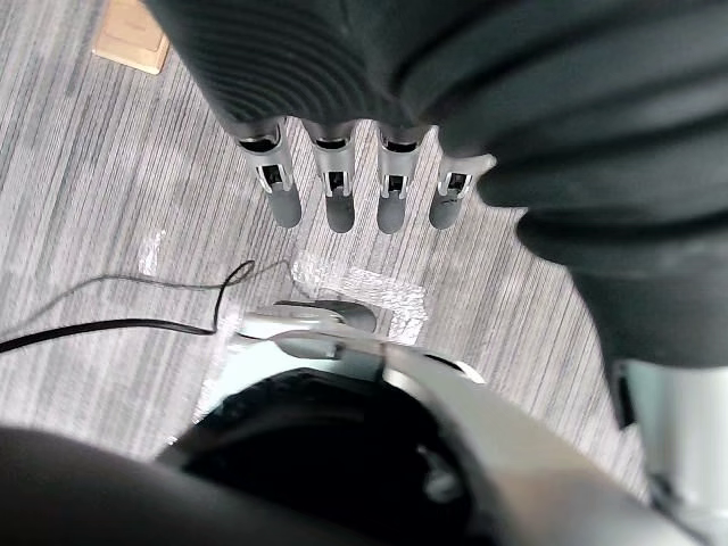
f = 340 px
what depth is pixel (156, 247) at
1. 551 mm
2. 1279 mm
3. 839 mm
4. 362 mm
1.
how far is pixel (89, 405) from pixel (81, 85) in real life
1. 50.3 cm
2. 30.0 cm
1.
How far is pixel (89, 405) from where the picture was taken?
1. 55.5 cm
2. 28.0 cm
1.
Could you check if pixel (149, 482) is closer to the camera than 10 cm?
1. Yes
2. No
1.
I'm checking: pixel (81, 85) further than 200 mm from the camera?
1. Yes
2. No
1.
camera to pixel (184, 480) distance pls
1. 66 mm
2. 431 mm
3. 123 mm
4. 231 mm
1.
